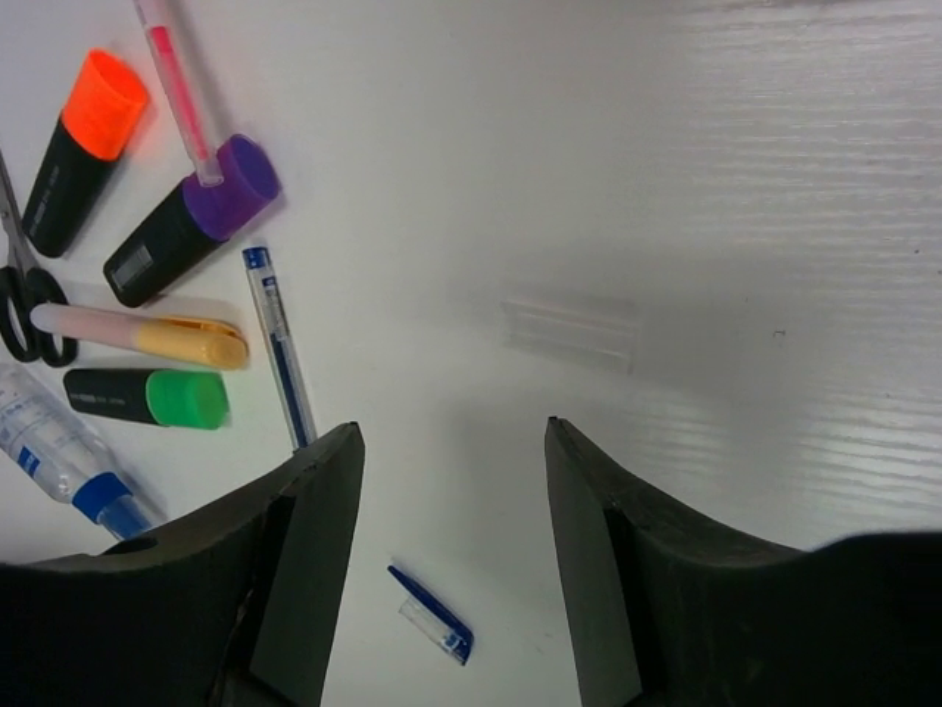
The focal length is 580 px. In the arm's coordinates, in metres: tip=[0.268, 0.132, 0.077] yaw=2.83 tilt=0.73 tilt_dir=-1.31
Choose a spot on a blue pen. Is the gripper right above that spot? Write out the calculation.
Blue pen: pixel (262, 283)
Spot straight below the gripper: (529, 375)
Gap right in the image ~ -0.109 m
Gap up in the image ~ 0.027 m
Image right, in the arm's axes = (cos(yaw), sin(yaw)) = (cos(2.83), sin(2.83)) = (-0.952, 0.307)
Image up, in the arm's axes = (-sin(yaw), cos(yaw)) = (-0.307, -0.952)
Move = gap right * image right + gap up * image up = -0.109 * (-0.952, 0.307) + 0.027 * (-0.307, -0.952) = (0.095, -0.059) m
Goal = tip + move = (0.268, 0.132) + (0.095, -0.059) = (0.363, 0.073) m
Length of the move = sqrt(0.095**2 + (-0.059)**2) = 0.112 m
Lined up (within 0.02 m)? 0.112 >= 0.02, so no
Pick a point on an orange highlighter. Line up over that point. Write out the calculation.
Orange highlighter: pixel (106, 103)
Spot straight below the gripper: (529, 375)
Gap right in the image ~ -0.160 m
Gap up in the image ~ 0.096 m
Image right, in the arm's axes = (cos(yaw), sin(yaw)) = (cos(2.83), sin(2.83)) = (-0.952, 0.307)
Image up, in the arm's axes = (-sin(yaw), cos(yaw)) = (-0.307, -0.952)
Move = gap right * image right + gap up * image up = -0.160 * (-0.952, 0.307) + 0.096 * (-0.307, -0.952) = (0.123, -0.141) m
Goal = tip + move = (0.268, 0.132) + (0.123, -0.141) = (0.391, -0.009) m
Length of the move = sqrt(0.123**2 + (-0.141)**2) = 0.187 m
Already lined up (within 0.02 m)? 0.187 >= 0.02, so no
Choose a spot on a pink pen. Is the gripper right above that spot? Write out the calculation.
Pink pen: pixel (200, 140)
Spot straight below the gripper: (529, 375)
Gap right in the image ~ -0.110 m
Gap up in the image ~ 0.079 m
Image right, in the arm's axes = (cos(yaw), sin(yaw)) = (cos(2.83), sin(2.83)) = (-0.952, 0.307)
Image up, in the arm's axes = (-sin(yaw), cos(yaw)) = (-0.307, -0.952)
Move = gap right * image right + gap up * image up = -0.110 * (-0.952, 0.307) + 0.079 * (-0.307, -0.952) = (0.080, -0.109) m
Goal = tip + move = (0.268, 0.132) + (0.080, -0.109) = (0.348, 0.023) m
Length of the move = sqrt(0.080**2 + (-0.109)**2) = 0.135 m
Lined up (within 0.02 m)? 0.135 >= 0.02, so no
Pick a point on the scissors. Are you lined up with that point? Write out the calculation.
Scissors: pixel (27, 286)
Spot straight below the gripper: (529, 375)
Gap right in the image ~ -0.265 m
Gap up in the image ~ 0.020 m
Image right, in the arm's axes = (cos(yaw), sin(yaw)) = (cos(2.83), sin(2.83)) = (-0.952, 0.307)
Image up, in the arm's axes = (-sin(yaw), cos(yaw)) = (-0.307, -0.952)
Move = gap right * image right + gap up * image up = -0.265 * (-0.952, 0.307) + 0.020 * (-0.307, -0.952) = (0.246, -0.100) m
Goal = tip + move = (0.268, 0.132) + (0.246, -0.100) = (0.514, 0.032) m
Length of the move = sqrt(0.246**2 + (-0.100)**2) = 0.266 m
Lined up (within 0.02 m)? 0.266 >= 0.02, so no
